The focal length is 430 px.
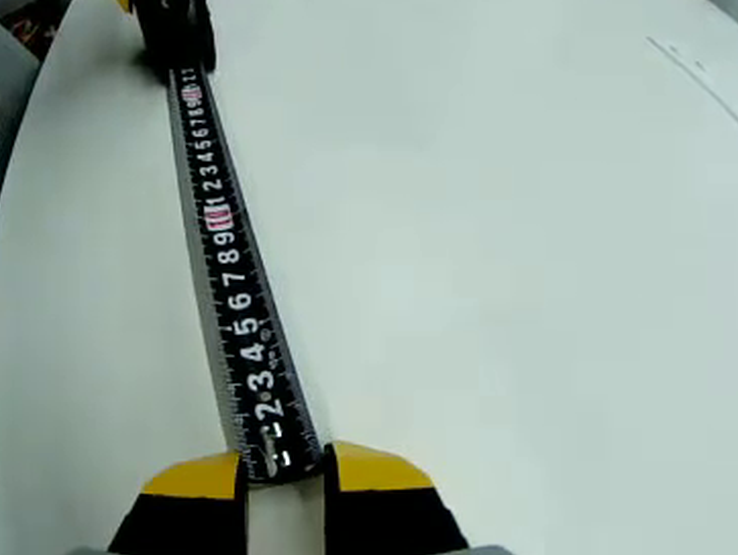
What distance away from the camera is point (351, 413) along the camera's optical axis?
0.456 ft

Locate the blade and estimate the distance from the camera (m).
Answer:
[221, 233], 0.162 m

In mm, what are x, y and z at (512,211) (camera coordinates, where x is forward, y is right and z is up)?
(190, 67, 29)

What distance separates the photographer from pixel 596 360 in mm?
153

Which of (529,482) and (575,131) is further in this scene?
(575,131)

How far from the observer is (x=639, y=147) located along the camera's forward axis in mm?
228

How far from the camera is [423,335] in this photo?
0.156 m

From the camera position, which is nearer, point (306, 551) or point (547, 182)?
point (306, 551)

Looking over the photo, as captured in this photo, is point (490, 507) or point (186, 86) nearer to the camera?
point (490, 507)

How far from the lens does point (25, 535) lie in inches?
3.84

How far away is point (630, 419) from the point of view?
14.1 centimetres

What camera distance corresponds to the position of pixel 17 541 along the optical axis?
95mm

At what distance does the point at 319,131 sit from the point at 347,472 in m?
0.169

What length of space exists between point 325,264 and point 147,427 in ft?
0.300

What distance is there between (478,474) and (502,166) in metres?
0.144

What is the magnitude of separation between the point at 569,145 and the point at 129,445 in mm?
256

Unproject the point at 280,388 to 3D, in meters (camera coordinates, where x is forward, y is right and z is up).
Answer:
(0.125, -0.026, -0.034)

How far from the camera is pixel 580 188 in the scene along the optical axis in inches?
7.97
